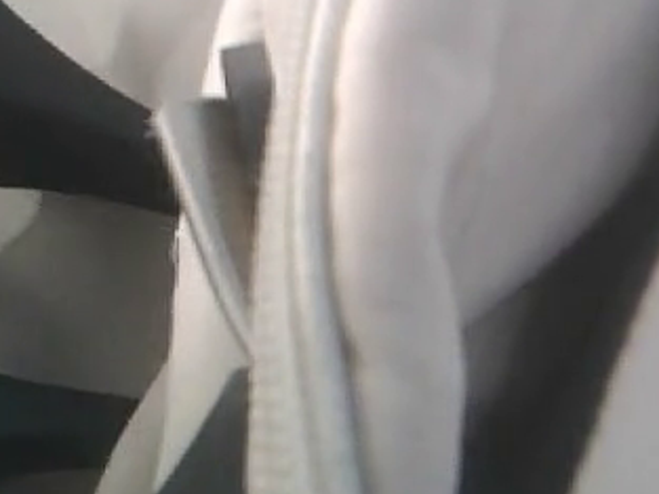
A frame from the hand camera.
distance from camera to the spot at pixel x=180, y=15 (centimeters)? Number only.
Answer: 29.4
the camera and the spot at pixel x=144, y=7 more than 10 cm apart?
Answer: yes
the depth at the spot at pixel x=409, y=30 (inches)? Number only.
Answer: 4.0
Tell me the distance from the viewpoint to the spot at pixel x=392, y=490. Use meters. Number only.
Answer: 0.083
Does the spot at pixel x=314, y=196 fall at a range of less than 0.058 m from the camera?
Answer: no
